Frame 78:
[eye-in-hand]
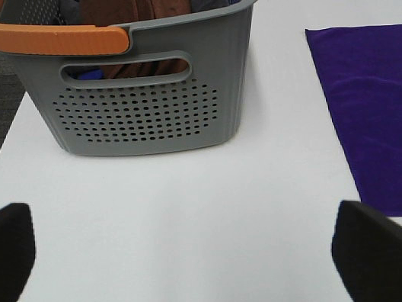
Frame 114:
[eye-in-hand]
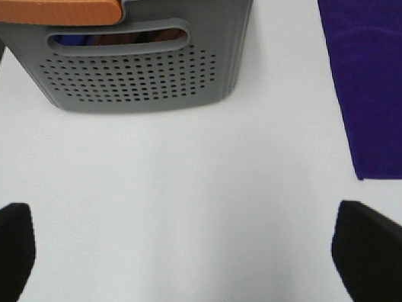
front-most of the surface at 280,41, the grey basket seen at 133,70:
The grey basket seen at 133,70.
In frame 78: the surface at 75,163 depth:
0.472 meters.
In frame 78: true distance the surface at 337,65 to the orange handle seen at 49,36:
0.416 meters.
